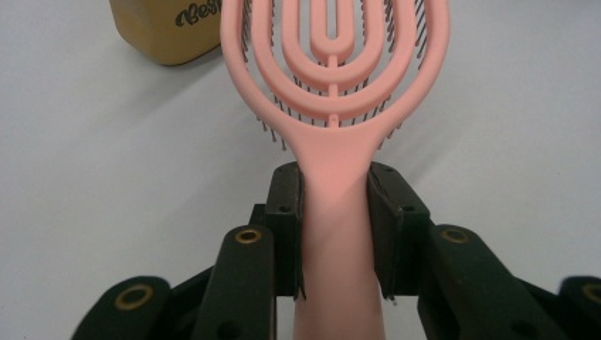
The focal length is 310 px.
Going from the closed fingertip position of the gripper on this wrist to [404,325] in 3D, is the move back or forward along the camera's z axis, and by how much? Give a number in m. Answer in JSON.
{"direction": "forward", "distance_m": 0.023}

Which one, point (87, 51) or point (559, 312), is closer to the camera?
point (559, 312)

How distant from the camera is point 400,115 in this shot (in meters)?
0.084

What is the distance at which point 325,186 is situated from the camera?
0.081 metres

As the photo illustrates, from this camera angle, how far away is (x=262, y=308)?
0.050 meters

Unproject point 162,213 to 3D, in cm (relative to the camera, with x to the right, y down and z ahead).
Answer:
(-7.3, 2.3, 16.2)

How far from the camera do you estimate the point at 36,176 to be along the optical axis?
17.3 cm

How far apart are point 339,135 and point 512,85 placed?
0.162m

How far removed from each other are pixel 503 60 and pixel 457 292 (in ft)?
0.640

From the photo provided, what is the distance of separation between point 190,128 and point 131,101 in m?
0.046

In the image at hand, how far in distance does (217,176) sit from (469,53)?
0.176 meters

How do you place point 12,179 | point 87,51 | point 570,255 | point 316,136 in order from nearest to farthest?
point 316,136 < point 570,255 < point 12,179 < point 87,51

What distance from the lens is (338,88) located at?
85 mm

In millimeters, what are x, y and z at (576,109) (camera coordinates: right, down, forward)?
(160, -35, 178)

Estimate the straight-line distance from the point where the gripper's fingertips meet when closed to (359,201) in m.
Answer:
0.033

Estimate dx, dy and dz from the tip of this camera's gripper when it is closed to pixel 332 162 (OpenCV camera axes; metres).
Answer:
(-0.001, -0.010, -0.031)

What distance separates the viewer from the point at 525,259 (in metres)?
0.146

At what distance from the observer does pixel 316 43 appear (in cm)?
8.7

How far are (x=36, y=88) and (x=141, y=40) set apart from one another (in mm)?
82

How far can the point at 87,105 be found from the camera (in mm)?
191

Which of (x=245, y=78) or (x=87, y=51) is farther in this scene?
(x=87, y=51)

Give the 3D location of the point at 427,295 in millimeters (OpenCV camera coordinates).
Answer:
(29, 28, 69)

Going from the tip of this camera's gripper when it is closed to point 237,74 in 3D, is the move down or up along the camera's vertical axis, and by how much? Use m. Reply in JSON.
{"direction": "up", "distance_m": 0.034}

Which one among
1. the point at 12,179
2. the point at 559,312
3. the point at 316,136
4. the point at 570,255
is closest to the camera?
the point at 559,312

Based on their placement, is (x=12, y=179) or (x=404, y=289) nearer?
(x=404, y=289)

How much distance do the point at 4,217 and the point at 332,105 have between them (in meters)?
0.190

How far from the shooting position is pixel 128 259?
15.3cm
